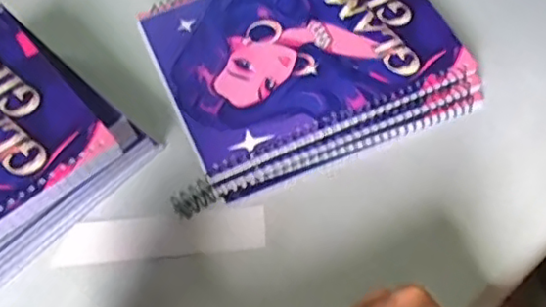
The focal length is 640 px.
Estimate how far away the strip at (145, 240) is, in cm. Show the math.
Endpoints: (58, 246), (265, 227)
Actual size ≈ 13.4 cm
Apparent size = √((265 − 58)² + (246 − 227)²) = 208 px
Depth = focal length × actual size / apparent size = 640 × 13.4 / 208 = 41.2 cm
